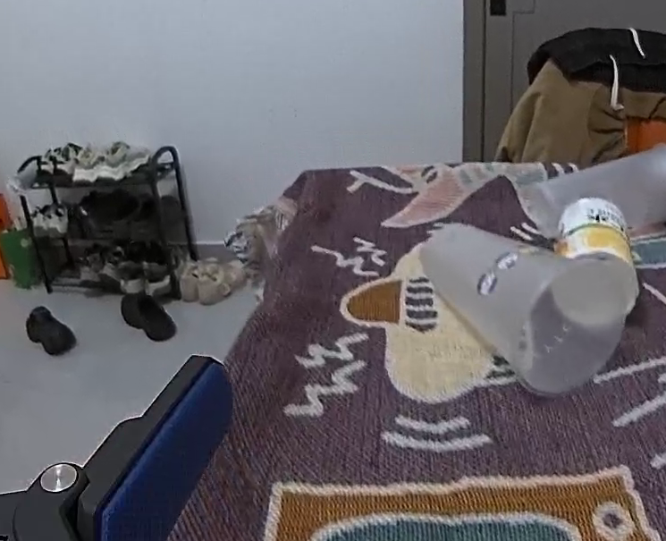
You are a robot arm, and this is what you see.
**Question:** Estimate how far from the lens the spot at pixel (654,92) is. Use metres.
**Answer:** It's roughly 1.013 metres from the lens.

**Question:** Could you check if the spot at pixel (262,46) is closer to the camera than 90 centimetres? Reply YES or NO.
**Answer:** NO

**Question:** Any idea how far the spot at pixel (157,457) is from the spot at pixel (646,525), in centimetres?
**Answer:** About 23.5 centimetres, straight-line.

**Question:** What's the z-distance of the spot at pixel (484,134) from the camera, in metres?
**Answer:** About 1.780 metres.

